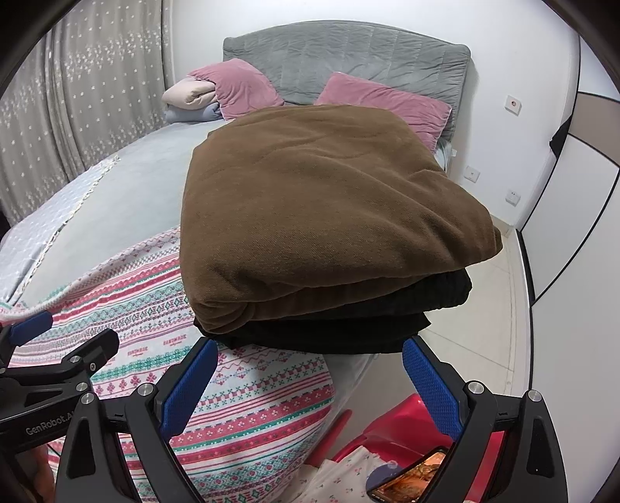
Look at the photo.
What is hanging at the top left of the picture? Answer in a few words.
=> A grey patterned curtain
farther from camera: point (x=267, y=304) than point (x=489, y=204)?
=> no
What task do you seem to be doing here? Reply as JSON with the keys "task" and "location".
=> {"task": "handling folded fabric items", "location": "bedroom"}
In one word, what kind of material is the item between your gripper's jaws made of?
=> Fabric
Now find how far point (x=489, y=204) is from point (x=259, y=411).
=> 169.4 centimetres
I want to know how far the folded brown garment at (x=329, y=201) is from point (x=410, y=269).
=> 7.3 centimetres
